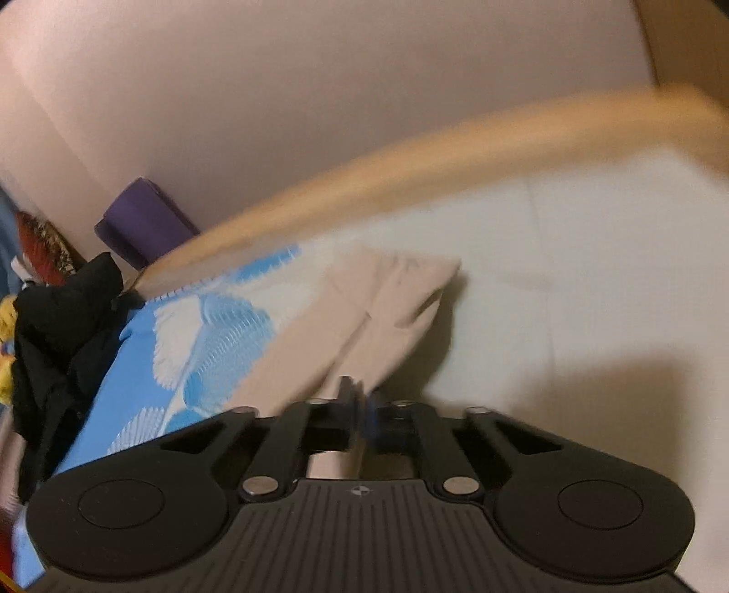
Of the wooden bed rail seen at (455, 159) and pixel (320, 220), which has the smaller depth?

wooden bed rail seen at (455, 159)

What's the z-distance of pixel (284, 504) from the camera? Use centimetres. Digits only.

5.2

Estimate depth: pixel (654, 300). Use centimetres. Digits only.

14.6

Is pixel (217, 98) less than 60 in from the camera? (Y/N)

Y

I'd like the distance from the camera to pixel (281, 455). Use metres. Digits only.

0.068

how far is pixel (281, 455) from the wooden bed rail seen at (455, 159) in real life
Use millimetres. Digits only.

302

